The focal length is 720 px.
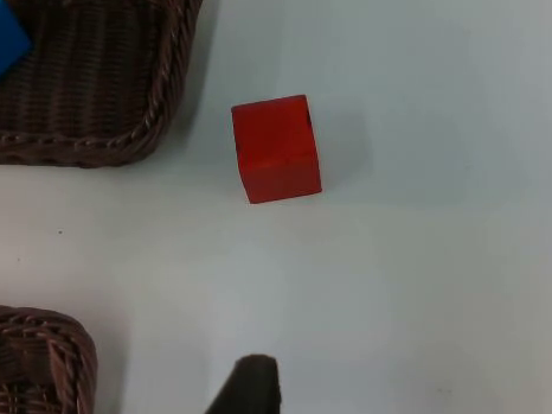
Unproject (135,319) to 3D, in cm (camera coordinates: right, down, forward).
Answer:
(-8.8, 7.1, 46.1)

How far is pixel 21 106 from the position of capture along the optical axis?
1.720 feet

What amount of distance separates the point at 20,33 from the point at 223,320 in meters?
0.255

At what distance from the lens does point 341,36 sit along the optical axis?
0.540 m

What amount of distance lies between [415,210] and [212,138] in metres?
0.152

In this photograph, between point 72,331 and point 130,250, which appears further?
point 130,250

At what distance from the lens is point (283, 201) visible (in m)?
0.485

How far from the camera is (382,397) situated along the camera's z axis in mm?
420

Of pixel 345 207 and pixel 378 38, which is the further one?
pixel 378 38

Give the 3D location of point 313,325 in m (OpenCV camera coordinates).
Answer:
(0.023, 0.073, 0.444)

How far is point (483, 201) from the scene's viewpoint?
46.7 centimetres

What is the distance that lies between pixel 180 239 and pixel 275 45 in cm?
16.7

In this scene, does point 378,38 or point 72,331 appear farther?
point 378,38

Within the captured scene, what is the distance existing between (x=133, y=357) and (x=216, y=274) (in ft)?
0.234

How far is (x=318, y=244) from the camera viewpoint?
468 mm

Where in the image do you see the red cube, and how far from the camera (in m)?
[275, 148], 0.446 m

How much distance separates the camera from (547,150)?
0.478 meters

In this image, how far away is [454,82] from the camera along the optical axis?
51.1cm
